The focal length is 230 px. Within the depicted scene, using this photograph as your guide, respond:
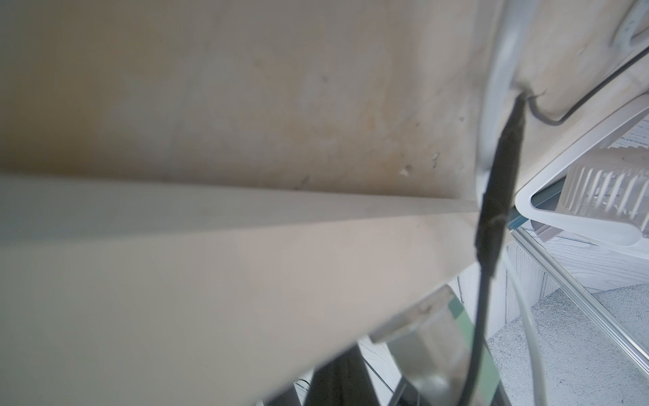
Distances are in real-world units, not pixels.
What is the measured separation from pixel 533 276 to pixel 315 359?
34.65 inches

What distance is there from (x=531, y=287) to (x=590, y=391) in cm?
26.9

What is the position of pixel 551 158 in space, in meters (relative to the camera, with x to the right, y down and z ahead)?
(0.217, -0.045, 0.219)

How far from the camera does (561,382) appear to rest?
0.63 m

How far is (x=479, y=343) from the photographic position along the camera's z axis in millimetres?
93

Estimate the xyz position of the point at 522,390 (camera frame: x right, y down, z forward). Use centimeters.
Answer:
(57.9, 50.8, 67.1)

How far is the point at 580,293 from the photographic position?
627 millimetres

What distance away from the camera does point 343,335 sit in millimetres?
67

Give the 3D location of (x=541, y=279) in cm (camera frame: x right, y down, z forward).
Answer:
(62.9, 19.6, 66.5)

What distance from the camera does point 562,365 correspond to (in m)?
0.63

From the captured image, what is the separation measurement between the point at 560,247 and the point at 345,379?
2.790 feet

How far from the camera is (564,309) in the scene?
658mm

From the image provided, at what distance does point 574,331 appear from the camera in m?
0.64

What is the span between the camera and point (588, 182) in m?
0.23

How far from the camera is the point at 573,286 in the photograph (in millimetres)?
630
